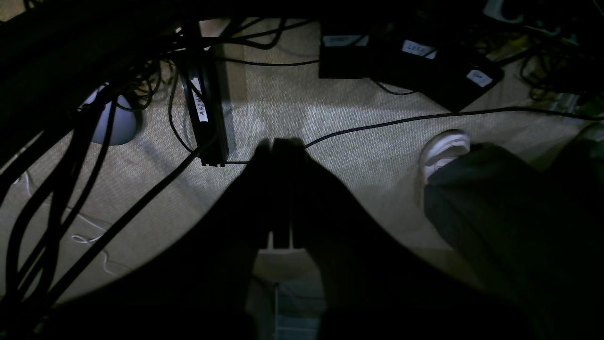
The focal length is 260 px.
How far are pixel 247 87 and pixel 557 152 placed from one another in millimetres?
856

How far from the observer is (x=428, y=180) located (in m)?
0.76

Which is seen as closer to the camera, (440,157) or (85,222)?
(440,157)

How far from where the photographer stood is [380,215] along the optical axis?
87.6 cm

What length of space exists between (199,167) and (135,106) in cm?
23.1

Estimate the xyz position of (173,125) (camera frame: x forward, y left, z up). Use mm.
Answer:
(706, 351, 122)

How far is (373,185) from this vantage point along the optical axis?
79.3 cm

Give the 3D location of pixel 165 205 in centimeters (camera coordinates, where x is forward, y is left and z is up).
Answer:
(90.3, 47.8, -12.3)

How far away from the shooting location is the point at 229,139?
27.64 inches

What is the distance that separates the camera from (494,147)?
68.8cm

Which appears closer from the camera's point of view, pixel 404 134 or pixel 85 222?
pixel 404 134

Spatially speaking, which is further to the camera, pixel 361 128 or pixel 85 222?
pixel 85 222

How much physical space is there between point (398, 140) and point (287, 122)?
0.980 ft

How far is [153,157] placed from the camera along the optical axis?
0.77 m

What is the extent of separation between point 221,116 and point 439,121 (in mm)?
552

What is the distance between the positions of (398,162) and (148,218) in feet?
2.92

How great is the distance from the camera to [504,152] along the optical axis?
67.7 cm

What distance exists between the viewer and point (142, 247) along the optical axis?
42.06 inches

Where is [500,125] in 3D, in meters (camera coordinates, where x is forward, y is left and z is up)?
(0.659, -0.510, 0.114)

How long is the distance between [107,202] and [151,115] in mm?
440

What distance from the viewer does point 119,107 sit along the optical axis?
667 millimetres
